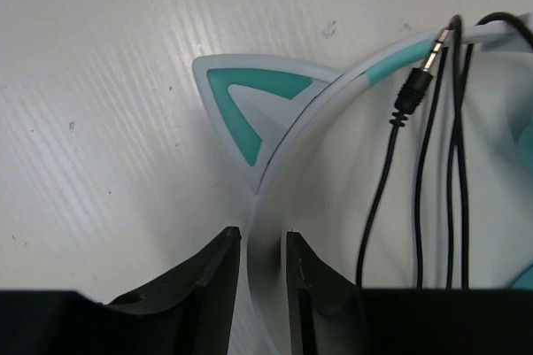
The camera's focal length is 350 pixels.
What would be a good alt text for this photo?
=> Black gripper fingers at a white and teal cat-ear headband with a black audio cable.
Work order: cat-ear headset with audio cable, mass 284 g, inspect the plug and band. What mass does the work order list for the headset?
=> 284 g
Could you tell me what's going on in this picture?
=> A gripper's two black fingers are positioned around the white band of what looks like a cat-ear headset, with a black audio cable lying beside it on a pale surface.
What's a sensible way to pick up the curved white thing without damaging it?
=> Grip the band gently, not the pointed ear.
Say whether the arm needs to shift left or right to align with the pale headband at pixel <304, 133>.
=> right
